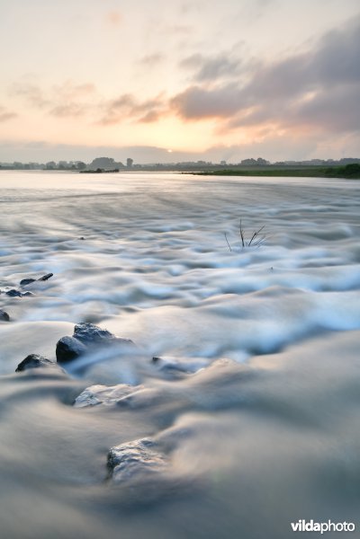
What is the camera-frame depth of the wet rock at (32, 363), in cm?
248.6
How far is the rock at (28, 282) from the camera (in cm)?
476.2
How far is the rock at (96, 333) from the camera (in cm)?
283.6
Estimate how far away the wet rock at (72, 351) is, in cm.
264.1
